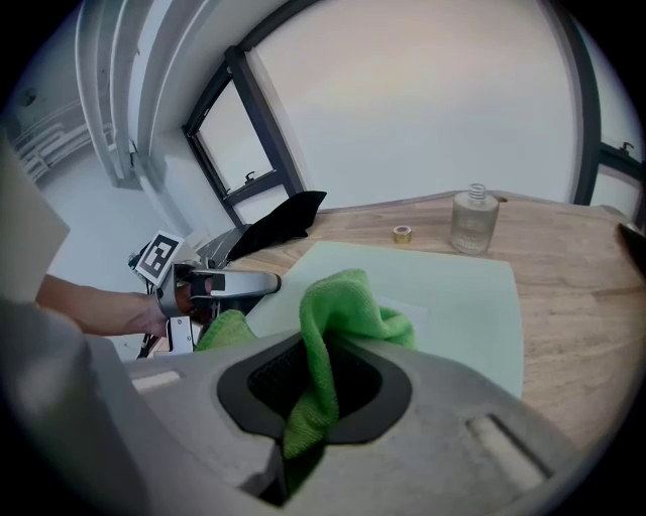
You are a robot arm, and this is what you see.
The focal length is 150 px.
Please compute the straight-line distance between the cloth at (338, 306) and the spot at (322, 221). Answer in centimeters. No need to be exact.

Roughly 37 centimeters

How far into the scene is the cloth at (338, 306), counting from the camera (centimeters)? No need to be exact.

Roughly 9 centimeters

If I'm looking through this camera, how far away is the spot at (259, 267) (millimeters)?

Roughly 365 millimeters

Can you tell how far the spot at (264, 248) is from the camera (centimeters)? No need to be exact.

Roughly 44 centimeters

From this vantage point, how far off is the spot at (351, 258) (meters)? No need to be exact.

Roughly 0.18 meters

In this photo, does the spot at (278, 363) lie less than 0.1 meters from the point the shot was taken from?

Yes

